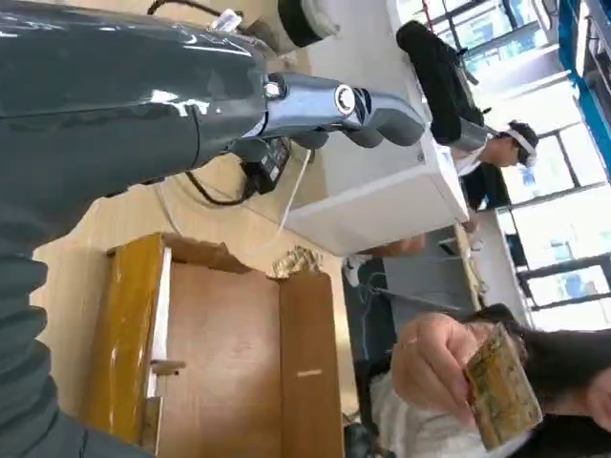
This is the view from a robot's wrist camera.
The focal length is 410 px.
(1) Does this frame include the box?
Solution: Yep.
